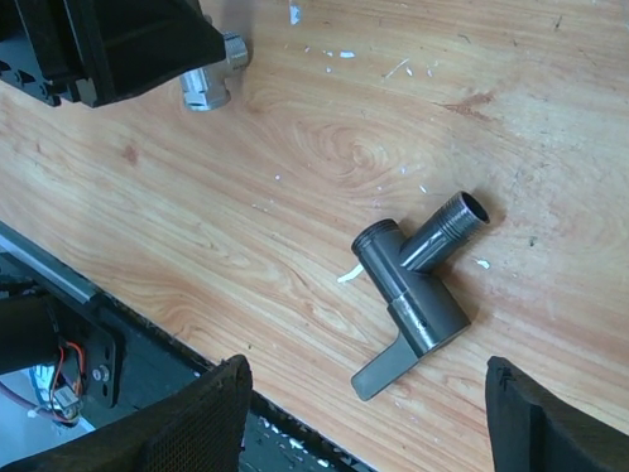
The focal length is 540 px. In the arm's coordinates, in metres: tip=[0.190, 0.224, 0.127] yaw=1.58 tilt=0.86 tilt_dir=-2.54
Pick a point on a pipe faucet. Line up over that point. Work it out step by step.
Pipe faucet: pixel (398, 259)
Spot straight below the gripper: (520, 302)
Error right in the image ≈ -0.052 m
Error up in the image ≈ 0.018 m
Image right, in the arm's axes = (cos(yaw), sin(yaw)) = (cos(1.58), sin(1.58)) = (-0.009, 1.000)
Image up, in the arm's axes = (-sin(yaw), cos(yaw)) = (-1.000, -0.009)
Move = error right * image right + error up * image up = -0.052 * (-0.009, 1.000) + 0.018 * (-1.000, -0.009) = (-0.018, -0.052) m
New position = tip + move = (0.190, 0.224) + (-0.018, -0.052) = (0.172, 0.172) m
Length of the move = sqrt((-0.018)^2 + (-0.052)^2) = 0.055 m
Lined up already (within 0.02 m)? 0.055 >= 0.02, so no
